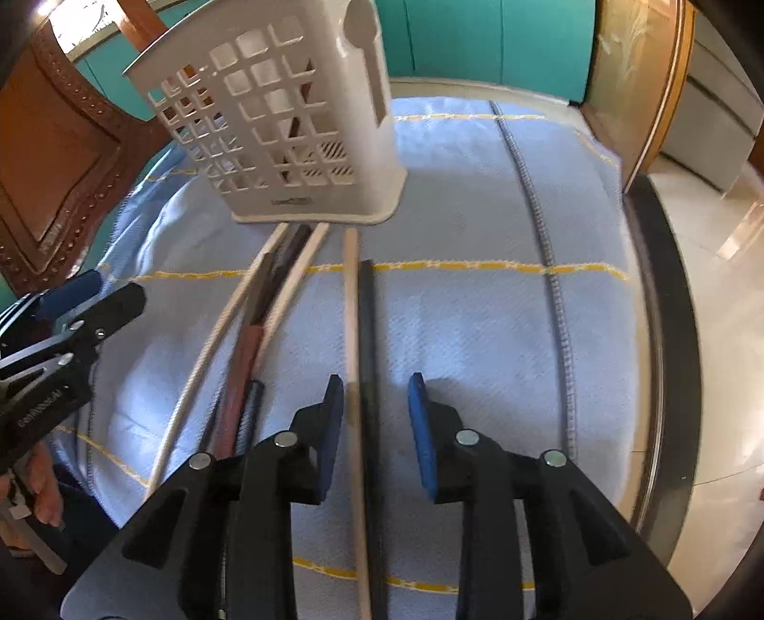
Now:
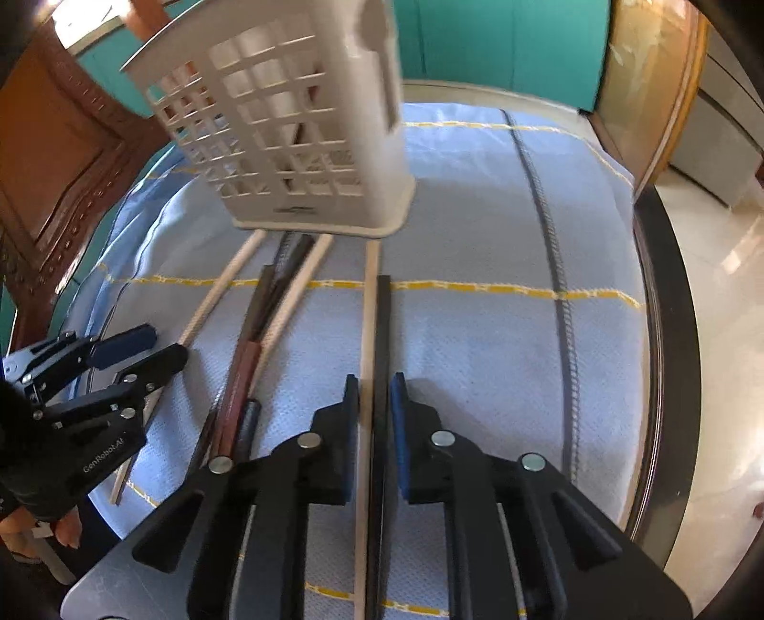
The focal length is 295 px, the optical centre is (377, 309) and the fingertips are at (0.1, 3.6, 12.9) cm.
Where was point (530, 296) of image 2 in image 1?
[519, 271]
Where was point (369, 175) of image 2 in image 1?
[361, 164]
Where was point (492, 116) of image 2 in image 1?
[478, 106]
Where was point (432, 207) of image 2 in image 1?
[423, 194]
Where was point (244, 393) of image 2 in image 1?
[248, 374]
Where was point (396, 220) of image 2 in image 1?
[388, 206]
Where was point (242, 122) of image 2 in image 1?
[241, 119]
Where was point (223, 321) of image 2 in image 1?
[226, 310]
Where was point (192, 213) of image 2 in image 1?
[192, 210]
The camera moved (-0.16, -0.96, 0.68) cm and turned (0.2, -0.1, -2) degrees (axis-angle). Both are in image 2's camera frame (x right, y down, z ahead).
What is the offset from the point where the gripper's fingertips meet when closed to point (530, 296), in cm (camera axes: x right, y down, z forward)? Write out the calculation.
In image 1: (519, 271)
Lens distortion: too large to triangulate
Depth ≈ 13.4 cm
Right of the camera ≈ 7.7 cm
Down from the camera ≈ -0.6 cm
From the fingertips = (right, down, depth) − fingertips = (7.7, -0.6, 13.4) − (0.1, 3.6, 12.9) = (7.6, -4.2, 0.5) cm
Between the fingers? no
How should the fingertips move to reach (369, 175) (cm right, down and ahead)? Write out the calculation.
In image 1: (361, 164)
Lens distortion: too large to triangulate
Depth ≈ 13.3 cm
Right of the camera ≈ -0.4 cm
Down from the camera ≈ -6.5 cm
From the fingertips = (right, down, depth) − fingertips = (-0.4, -6.5, 13.3) − (0.1, 3.6, 12.9) = (-0.5, -10.1, 0.4) cm
Between the fingers? no
